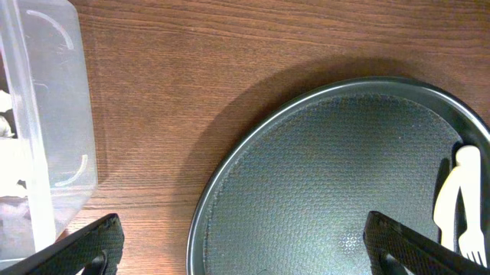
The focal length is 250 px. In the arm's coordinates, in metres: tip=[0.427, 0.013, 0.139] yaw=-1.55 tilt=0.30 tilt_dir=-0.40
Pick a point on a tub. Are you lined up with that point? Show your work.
Tub: at (46, 114)
Spot straight below the gripper: (224, 145)
Offset right in the image ≈ -0.140 m
Offset up in the image ≈ 0.032 m
Image right, in the arm's axes = (cos(yaw), sin(yaw)) = (cos(-1.55), sin(-1.55)) = (0.021, -1.000)
Image up, in the arm's axes = (-sin(yaw), cos(yaw)) = (1.000, 0.021)
Move = offset right × image right + offset up × image up = -0.140 × (0.021, -1.000) + 0.032 × (1.000, 0.021) = (0.029, 0.141) m
Target = tip + move = (0.427, 0.013) + (0.029, 0.141) = (0.456, 0.154) m
Distance to move = √(0.029² + 0.141²) = 0.144 m
Lined up (within 0.02 m)? 0.144 ≥ 0.02, so no
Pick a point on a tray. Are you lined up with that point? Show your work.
Tray: at (345, 176)
Spot straight below the gripper: (224, 145)
Offset right in the image ≈ 0.129 m
Offset up in the image ≈ -0.037 m
Image right, in the arm's axes = (cos(yaw), sin(yaw)) = (cos(-1.55), sin(-1.55)) = (0.021, -1.000)
Image up, in the arm's axes = (-sin(yaw), cos(yaw)) = (1.000, 0.021)
Move = offset right × image right + offset up × image up = 0.129 × (0.021, -1.000) + (-0.037) × (1.000, 0.021) = (-0.034, -0.130) m
Target = tip + move = (0.427, 0.013) + (-0.034, -0.130) = (0.393, -0.117) m
Distance to move = √((-0.034)² + (-0.130)²) = 0.134 m
Lined up (within 0.02 m)? 0.134 ≥ 0.02, so no
